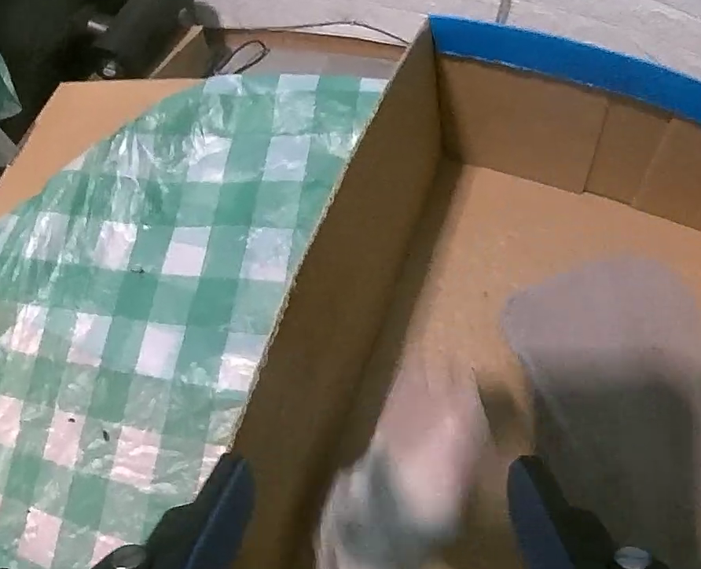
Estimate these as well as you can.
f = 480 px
distance from the open cardboard box @ (350, 247) to the green checked tablecloth @ (114, 294) is roughly 19.4 cm
Weighing the open cardboard box @ (350, 247) against the green checked tablecloth @ (114, 294) for camera distance, the nearer is the open cardboard box.
The depth of pixel (209, 466) is 24.9 cm.
The camera sees pixel (691, 154) at a depth of 20.4 cm.
